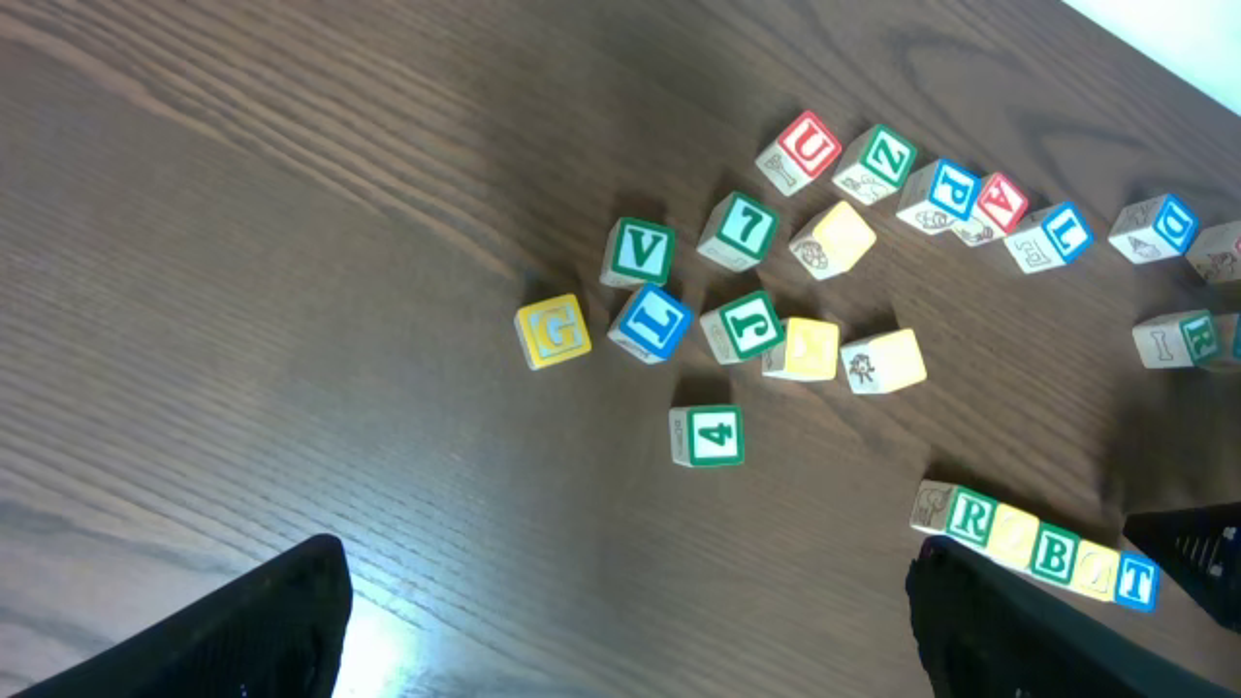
Prompt: Shifting my gaze from the yellow cube seen at 1096,565 to the block seen at 834,241 in this shot, do my eyes move right or left?
a: left b: right
Response: a

Prompt: Going left to right through the image, is the block seen at 834,241 the first of the block seen at 834,241 and the yellow cube seen at 1096,565 you would count?
a: yes b: no
Response: a

Prompt: If the photo were rotated 90 degrees clockwise, which would be further left: the yellow cube seen at 1096,565 or the block seen at 834,241?
a: the block b: the yellow cube
Response: b

Prompt: With y growing downward, would a filter keeping objects whose y is greater than the y of the yellow cube seen at 1096,565 keep the blue-lettered cube seen at 648,330?
a: no b: yes
Response: a

